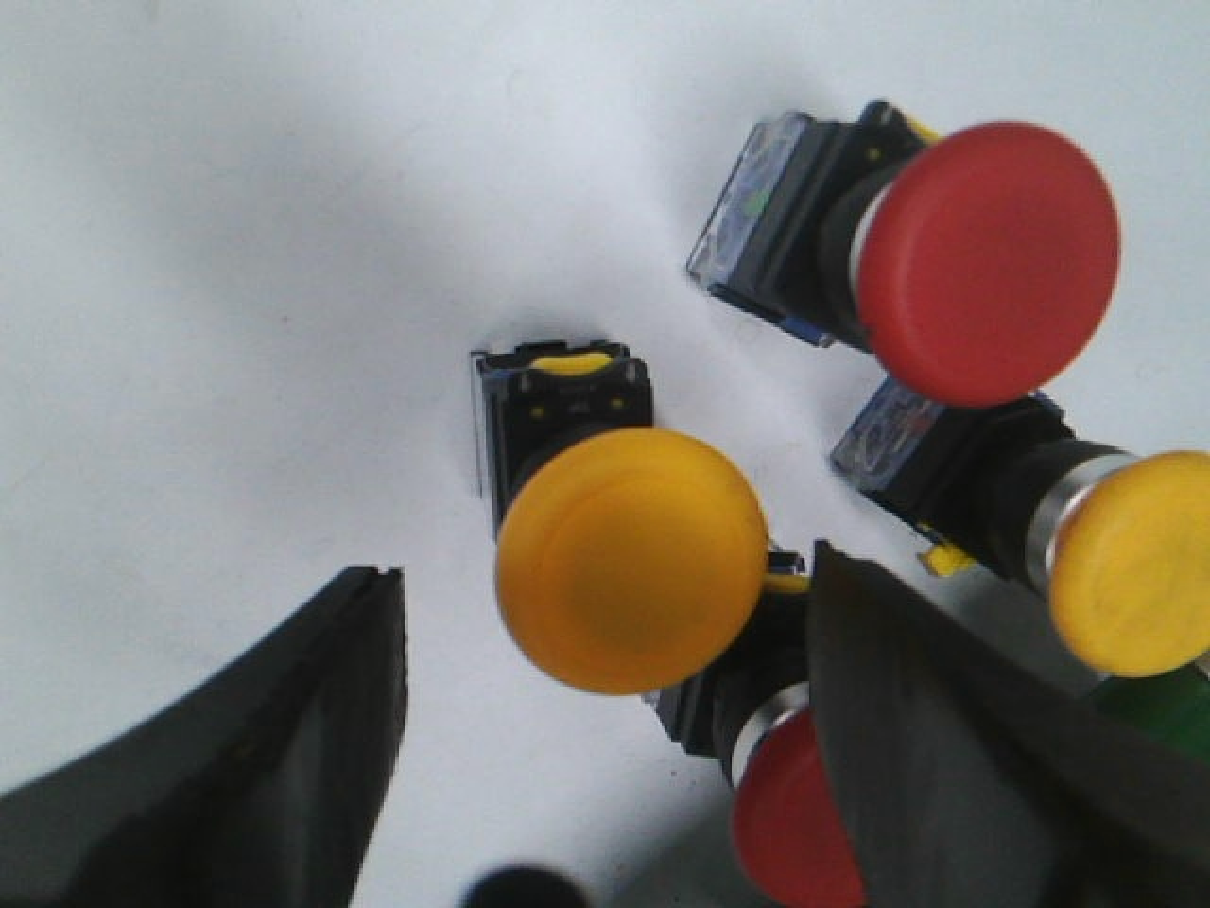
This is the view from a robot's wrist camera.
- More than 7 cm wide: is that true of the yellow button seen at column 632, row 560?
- no
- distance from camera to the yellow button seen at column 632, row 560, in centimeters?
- It's about 12.6 cm away.
